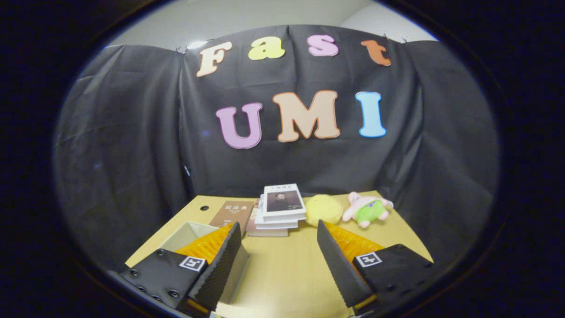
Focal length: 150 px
Operator: Of the storage box seen at (190, 232) and the brown book seen at (233, 213), which is a longer way from the camera? Answer in a sentence.
Robot: That would be the brown book.
Operator: Of the surface at (209, 156) and the surface at (249, 269), which is a longer way from the camera? Answer in a sentence.
Robot: That would be the surface at (209, 156).
Operator: Of the surface at (298, 263) and the surface at (306, 106), which is a longer way from the camera? Answer in a sentence.
Robot: That would be the surface at (306, 106).
Operator: Of the surface at (290, 65) and the surface at (262, 250), which is a longer way from the camera? Answer in a sentence.
Robot: That would be the surface at (290, 65).
Operator: Quick sanity check: the surface at (370, 99) more than 2000 mm out from the camera? True or false?
Robot: false
Operator: how far away is the brown book seen at (233, 213) from the surface at (306, 106)
Answer in mm. A rough figure will do. Answer in a sentence.
Robot: The distance is about 777 mm.
